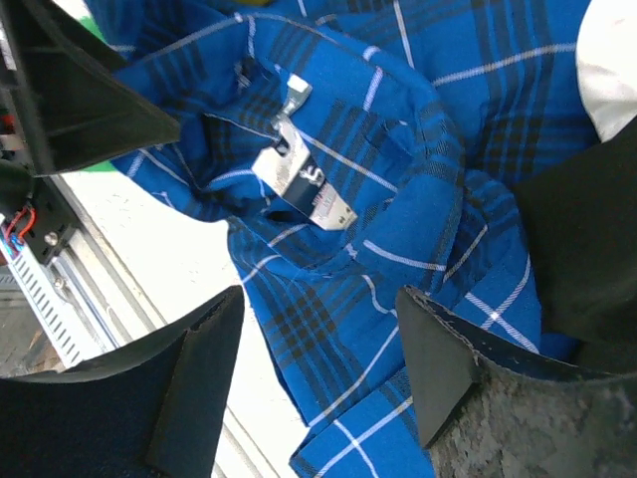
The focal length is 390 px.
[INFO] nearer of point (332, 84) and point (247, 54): point (332, 84)
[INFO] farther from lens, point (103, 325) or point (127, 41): point (103, 325)
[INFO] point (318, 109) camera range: 24.1 cm
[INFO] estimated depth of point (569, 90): 23.0 cm
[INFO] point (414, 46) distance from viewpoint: 26.0 cm
